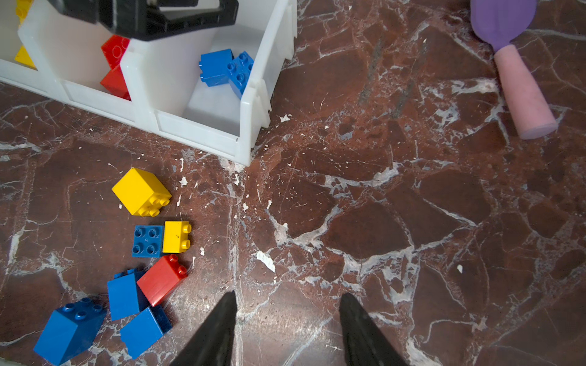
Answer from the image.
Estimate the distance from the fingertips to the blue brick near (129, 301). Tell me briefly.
roughly 8.6 in
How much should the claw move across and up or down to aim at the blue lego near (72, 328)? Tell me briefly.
About 8.4 in to the left and 4.8 in down.
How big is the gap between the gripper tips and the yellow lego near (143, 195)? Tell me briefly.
7.9 in away.
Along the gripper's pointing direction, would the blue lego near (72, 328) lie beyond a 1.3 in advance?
yep
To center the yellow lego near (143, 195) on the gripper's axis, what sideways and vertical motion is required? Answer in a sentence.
Aligning the claw with the yellow lego near (143, 195) in the gripper's own frame takes 6.1 in to the left and 0.8 in down.
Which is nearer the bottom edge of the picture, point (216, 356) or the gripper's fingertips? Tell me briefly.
Point (216, 356) is nearer the bottom of the picture than the gripper's fingertips.
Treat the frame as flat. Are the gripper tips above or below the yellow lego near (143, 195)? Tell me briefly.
In the frame, the gripper tips are below the yellow lego near (143, 195).
